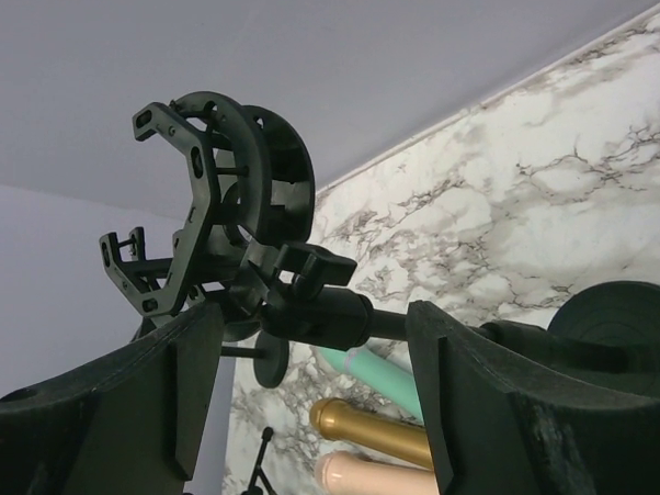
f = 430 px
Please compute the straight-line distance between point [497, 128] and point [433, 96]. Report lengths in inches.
Approximately 3.2 in
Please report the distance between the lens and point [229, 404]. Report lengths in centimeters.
Approximately 87.3 cm
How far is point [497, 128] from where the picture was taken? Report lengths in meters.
Approximately 0.425 m
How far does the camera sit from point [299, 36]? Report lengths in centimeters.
Approximately 39.4 cm
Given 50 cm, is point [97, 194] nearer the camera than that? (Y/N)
N
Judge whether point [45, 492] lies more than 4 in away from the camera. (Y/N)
N
